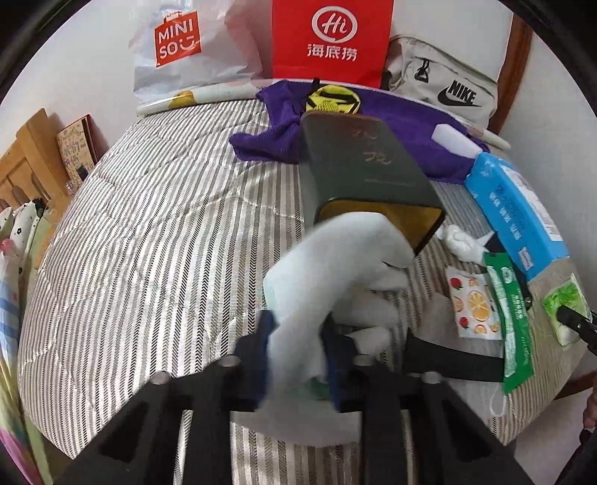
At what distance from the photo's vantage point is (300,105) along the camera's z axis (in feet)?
0.802

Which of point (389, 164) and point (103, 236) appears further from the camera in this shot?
point (103, 236)

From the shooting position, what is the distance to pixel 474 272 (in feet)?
0.526

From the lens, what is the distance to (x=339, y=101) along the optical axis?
0.278m

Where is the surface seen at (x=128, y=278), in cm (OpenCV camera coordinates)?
(-12.7, 1.5, 14.1)

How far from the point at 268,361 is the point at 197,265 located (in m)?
0.095

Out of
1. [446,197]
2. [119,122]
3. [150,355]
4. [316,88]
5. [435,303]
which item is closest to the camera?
[150,355]

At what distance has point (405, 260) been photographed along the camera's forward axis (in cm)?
12.5

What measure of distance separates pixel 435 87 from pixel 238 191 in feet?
1.589

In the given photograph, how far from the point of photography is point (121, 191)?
0.640ft

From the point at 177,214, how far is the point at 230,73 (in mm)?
308

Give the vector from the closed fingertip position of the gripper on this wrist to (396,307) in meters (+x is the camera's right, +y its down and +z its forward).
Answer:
(0.068, -0.002, 0.011)

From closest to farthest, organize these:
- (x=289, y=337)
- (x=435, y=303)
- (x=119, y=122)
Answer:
(x=289, y=337) → (x=435, y=303) → (x=119, y=122)

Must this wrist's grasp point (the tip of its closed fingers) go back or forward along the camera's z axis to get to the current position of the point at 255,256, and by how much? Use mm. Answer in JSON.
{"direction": "forward", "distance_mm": 27}

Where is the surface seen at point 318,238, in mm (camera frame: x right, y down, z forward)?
(11, -9, 105)

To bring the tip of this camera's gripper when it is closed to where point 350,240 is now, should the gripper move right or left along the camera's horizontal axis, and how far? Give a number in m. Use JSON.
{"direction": "right", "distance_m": 0.026}

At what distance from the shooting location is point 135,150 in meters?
0.240

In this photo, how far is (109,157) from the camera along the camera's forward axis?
0.238 meters

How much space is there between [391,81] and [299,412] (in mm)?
587

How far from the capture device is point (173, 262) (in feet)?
0.496

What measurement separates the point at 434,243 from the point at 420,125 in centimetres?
28.5

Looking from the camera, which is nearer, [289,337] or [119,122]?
[289,337]

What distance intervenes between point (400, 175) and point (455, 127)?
0.355m

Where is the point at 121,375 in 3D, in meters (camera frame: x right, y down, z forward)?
(-0.113, 0.077, 0.103)

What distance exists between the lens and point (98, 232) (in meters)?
0.162

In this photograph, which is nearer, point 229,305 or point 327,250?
point 327,250

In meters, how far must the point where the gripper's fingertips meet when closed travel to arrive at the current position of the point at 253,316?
0.025
